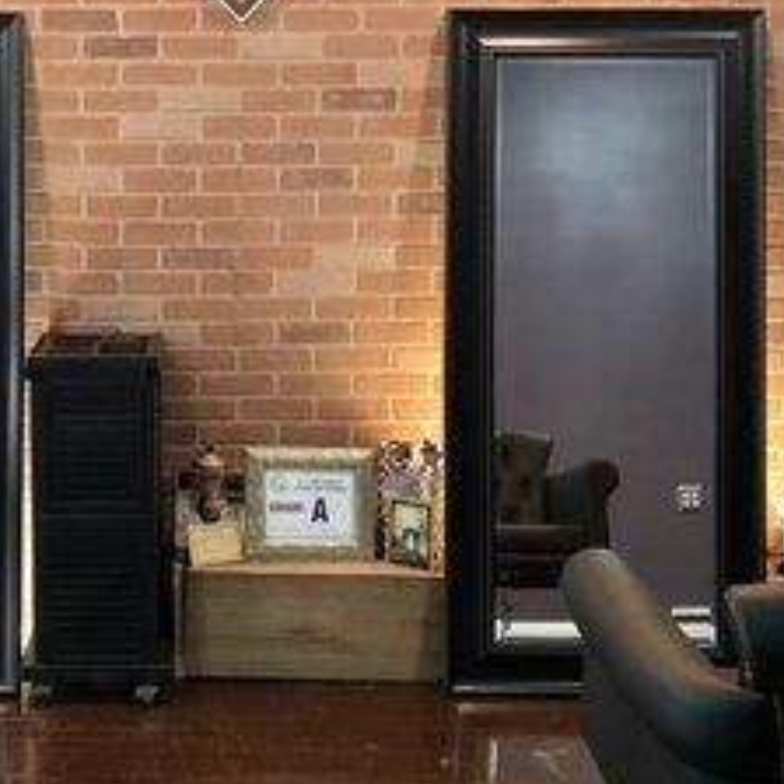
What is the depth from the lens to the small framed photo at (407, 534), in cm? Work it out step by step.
Edges: (408, 501), (408, 566)
Actual size across the view ≈ 17.6 cm
Apparent size = 566 - 501 = 65 px
Focal length ≈ 1630 px
Depth = focal length × actual size / apparent size = 1630 × 17.6 / 65 = 441.4 cm
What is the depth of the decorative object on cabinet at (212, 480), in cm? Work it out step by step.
Edges: (208, 446), (212, 523)
Actual size across the view ≈ 21.4 cm
Apparent size = √((212 - 208)² + (523 - 446)²) = 77 px
Depth = focal length × actual size / apparent size = 1630 × 21.4 / 77 = 453.0 cm
